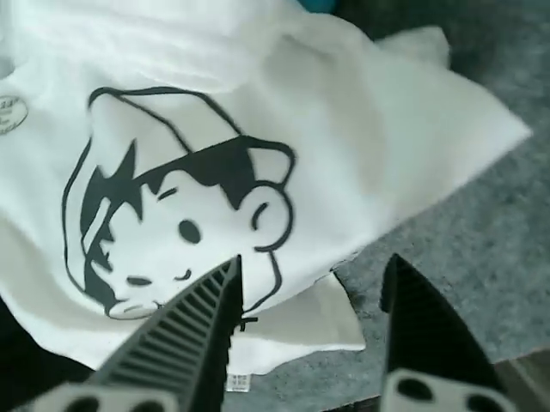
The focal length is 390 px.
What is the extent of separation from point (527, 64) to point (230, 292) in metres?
0.15

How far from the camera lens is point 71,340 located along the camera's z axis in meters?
0.20

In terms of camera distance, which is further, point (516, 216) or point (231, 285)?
point (516, 216)

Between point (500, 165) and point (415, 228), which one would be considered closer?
point (500, 165)

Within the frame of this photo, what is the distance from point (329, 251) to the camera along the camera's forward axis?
0.14 m

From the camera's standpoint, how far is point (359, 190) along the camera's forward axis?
134mm

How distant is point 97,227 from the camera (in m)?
0.18

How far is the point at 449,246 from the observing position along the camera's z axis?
0.658 feet

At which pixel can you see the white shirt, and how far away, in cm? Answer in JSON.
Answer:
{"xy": [344, 129], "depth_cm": 13.6}

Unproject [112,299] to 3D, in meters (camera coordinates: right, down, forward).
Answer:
(-0.078, 0.045, 0.188)

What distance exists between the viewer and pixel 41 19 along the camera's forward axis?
0.555 ft

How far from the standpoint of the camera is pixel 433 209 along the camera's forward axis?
7.68 inches

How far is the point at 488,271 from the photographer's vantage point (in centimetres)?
19.9

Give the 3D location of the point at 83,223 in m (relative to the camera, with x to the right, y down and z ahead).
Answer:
(-0.090, 0.008, 0.186)

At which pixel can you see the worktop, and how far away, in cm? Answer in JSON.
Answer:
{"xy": [489, 233], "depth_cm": 19.0}

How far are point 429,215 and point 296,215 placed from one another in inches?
3.42

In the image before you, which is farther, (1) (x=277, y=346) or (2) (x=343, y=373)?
(2) (x=343, y=373)

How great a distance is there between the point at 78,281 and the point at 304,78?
146mm

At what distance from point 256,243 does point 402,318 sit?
0.07 m
